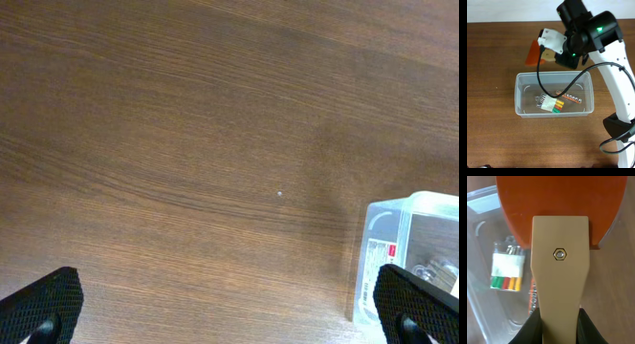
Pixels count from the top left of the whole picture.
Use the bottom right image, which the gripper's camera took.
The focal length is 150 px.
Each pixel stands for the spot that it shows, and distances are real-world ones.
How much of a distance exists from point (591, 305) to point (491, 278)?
0.879 feet

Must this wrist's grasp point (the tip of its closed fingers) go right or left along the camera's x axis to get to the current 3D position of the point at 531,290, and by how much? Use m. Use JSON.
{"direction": "left", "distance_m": 0.053}

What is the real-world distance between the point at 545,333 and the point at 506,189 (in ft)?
0.282

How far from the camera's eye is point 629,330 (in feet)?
1.374

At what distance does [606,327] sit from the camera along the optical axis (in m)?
0.411

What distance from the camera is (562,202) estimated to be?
0.293ft

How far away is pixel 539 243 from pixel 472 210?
300mm

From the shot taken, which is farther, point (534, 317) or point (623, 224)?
point (623, 224)

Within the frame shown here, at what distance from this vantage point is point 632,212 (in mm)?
404

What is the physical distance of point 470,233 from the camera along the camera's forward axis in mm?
363

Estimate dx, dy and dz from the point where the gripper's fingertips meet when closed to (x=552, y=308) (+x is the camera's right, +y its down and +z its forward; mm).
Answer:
(-4, -9, -14)

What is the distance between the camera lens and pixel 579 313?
80 mm

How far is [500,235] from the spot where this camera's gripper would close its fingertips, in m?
0.316

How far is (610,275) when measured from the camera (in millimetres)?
405

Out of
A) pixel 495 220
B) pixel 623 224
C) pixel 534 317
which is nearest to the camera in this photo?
pixel 534 317

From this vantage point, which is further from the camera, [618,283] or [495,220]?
[618,283]

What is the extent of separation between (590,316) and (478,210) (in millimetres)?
377

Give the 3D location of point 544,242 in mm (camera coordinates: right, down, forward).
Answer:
(-3, -10, 86)

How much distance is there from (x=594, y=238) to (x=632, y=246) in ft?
1.235

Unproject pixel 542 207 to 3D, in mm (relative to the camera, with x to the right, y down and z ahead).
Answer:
(-5, -31, 91)

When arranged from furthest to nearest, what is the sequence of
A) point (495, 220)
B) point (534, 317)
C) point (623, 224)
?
point (623, 224), point (495, 220), point (534, 317)

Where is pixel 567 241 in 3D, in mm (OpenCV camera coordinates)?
(10, -10, 86)

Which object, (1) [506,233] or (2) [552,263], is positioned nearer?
(2) [552,263]

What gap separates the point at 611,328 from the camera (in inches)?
16.25

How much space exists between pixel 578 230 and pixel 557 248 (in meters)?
0.016

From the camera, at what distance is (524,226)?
0.305 ft

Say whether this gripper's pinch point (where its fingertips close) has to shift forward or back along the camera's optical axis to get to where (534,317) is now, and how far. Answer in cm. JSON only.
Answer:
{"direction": "back", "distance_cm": 1.7}
